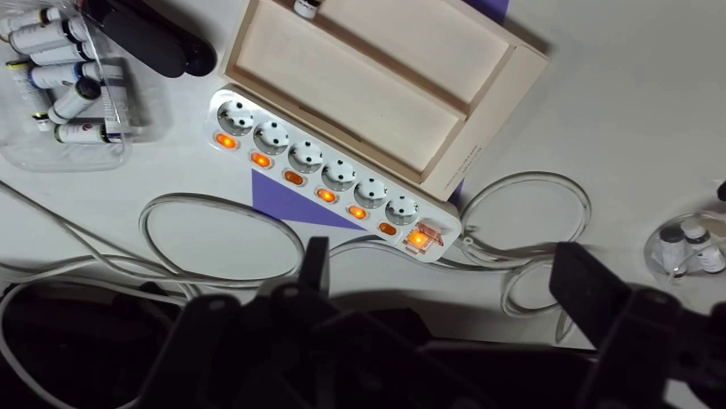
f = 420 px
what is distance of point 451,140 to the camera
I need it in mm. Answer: Close to 457 millimetres.
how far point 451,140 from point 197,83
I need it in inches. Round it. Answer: About 11 inches, straight-line.
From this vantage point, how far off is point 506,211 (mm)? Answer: 520 millimetres or so.
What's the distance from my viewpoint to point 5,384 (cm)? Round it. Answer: About 54 centimetres from the camera.
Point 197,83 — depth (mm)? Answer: I'd say 469 millimetres.
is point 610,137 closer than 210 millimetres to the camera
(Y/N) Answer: N
